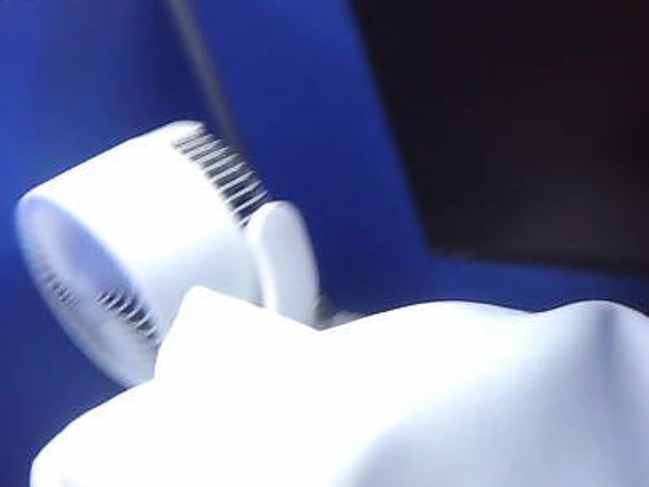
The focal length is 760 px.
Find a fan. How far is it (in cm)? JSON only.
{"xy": [160, 246], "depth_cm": 57.6}
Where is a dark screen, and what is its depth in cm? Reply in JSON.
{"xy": [648, 69], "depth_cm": 36.6}
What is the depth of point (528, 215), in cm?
47.0
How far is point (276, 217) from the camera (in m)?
0.63
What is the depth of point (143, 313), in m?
0.62
